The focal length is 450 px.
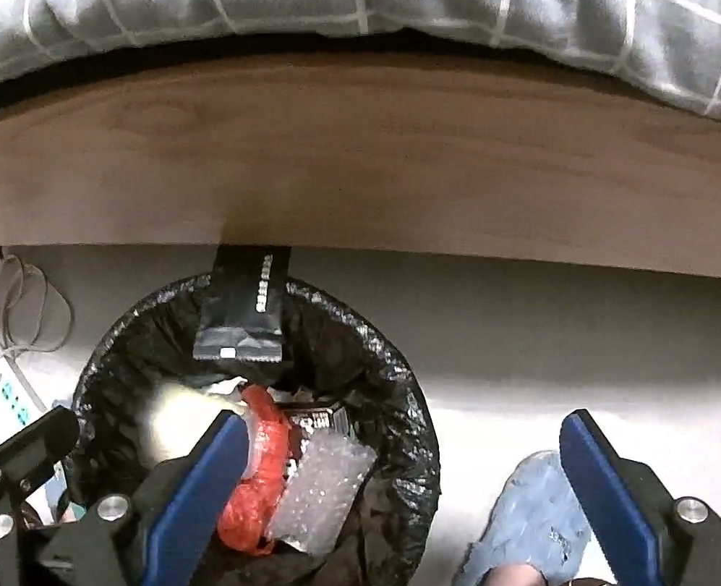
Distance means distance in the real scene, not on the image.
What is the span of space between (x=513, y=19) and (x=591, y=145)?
0.098 metres

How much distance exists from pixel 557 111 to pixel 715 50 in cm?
8.1

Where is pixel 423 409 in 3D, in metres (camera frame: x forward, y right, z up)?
(0.274, 0.039, -0.073)

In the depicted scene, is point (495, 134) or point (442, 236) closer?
point (495, 134)

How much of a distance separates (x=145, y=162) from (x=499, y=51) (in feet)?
0.682

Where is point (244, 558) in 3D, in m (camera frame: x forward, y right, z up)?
(0.368, -0.120, -0.255)

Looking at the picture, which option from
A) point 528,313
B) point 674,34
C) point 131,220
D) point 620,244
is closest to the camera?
point 674,34

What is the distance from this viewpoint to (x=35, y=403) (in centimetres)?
55.0

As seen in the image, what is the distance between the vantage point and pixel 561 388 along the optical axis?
0.516 metres

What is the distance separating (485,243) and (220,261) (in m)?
0.195

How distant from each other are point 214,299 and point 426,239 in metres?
0.154

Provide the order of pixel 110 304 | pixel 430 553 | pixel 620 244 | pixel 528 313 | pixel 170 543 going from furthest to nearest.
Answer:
pixel 110 304 → pixel 528 313 → pixel 430 553 → pixel 620 244 → pixel 170 543

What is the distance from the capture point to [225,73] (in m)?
0.181

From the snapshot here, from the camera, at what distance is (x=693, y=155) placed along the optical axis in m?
0.180

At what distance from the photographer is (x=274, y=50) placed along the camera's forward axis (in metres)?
0.176

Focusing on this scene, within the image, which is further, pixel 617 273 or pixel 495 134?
pixel 617 273

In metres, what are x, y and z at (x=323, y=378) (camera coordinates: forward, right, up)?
(0.425, -0.036, -0.082)

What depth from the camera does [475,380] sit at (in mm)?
531

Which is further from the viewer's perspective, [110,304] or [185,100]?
[110,304]

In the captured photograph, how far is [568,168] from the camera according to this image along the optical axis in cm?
21.4

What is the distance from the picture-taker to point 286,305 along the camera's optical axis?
0.322 meters

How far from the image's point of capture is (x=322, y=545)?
37.7 centimetres

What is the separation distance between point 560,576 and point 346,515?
25.7cm
